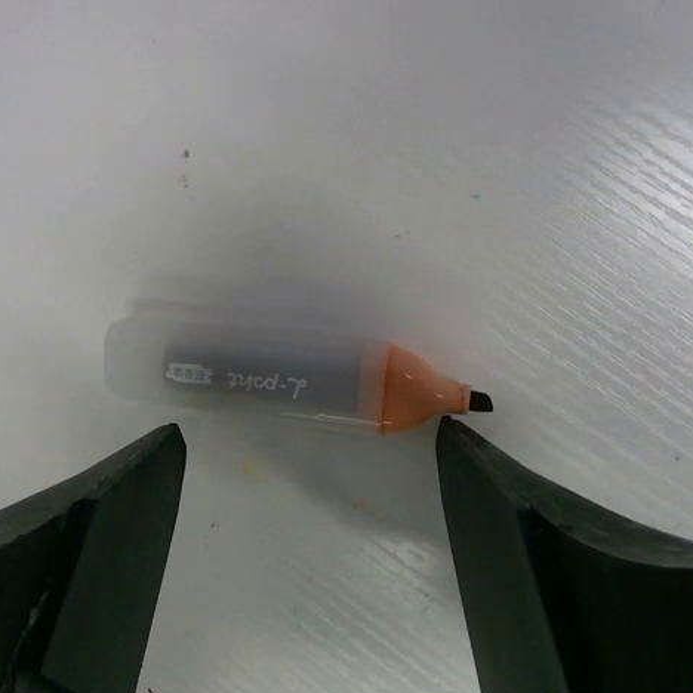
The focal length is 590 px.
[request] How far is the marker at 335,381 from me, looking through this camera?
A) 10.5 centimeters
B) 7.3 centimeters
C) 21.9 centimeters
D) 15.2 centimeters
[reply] D)
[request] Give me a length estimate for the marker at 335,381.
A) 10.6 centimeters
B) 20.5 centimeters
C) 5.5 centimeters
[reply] A)
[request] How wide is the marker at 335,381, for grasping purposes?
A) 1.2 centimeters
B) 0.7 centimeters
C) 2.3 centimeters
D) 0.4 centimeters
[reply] C)
